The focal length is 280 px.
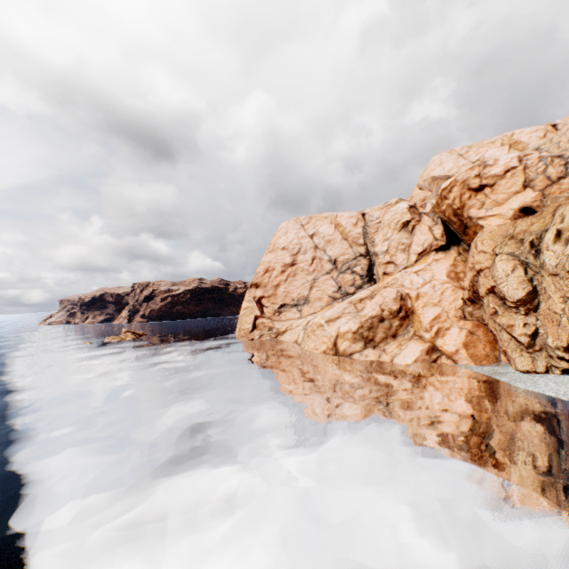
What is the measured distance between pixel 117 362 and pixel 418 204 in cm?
5472

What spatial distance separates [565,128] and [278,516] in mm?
57724

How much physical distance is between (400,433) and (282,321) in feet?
143

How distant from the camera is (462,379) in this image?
82.9ft

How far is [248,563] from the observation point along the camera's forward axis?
9.28 m

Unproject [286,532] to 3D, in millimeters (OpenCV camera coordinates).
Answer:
(81, 9029, 10375)

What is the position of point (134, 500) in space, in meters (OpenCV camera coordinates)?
(-6.59, 9.48, 12.52)

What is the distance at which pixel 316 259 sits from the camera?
2579 inches

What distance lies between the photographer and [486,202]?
39531mm

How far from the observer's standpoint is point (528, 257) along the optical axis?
2516 cm

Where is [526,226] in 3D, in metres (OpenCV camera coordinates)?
(24.44, -5.88, 28.70)

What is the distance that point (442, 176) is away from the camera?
61438 mm

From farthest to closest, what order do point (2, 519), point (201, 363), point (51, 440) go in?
point (201, 363)
point (51, 440)
point (2, 519)

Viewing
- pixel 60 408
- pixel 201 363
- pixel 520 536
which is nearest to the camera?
pixel 520 536

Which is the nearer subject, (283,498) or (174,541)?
(174,541)

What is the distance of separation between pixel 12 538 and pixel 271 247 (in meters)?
63.0

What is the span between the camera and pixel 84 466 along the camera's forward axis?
15258 millimetres

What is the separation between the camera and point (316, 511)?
11.2 metres

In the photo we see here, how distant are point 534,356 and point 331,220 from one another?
164 feet

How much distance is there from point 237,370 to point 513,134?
230 ft

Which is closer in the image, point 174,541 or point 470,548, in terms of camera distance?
point 470,548

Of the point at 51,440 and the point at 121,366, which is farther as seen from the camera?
the point at 121,366

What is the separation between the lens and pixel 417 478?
12.8 m
